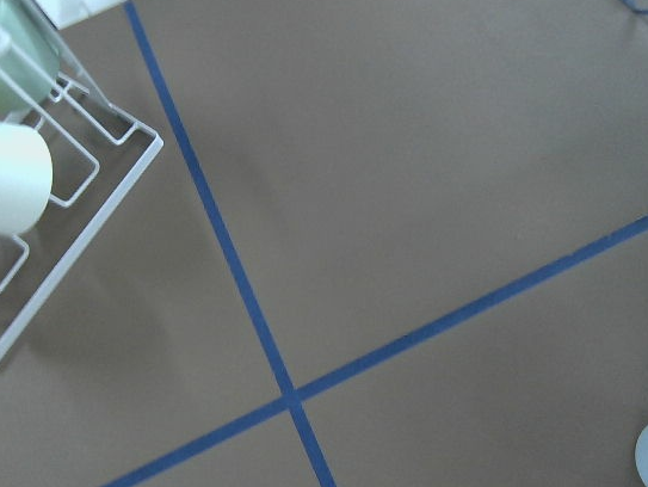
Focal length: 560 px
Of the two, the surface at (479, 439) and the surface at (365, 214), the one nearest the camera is the surface at (479, 439).
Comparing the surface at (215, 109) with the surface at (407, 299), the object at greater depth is the surface at (215, 109).
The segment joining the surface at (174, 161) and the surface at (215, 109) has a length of 2.7 inches.
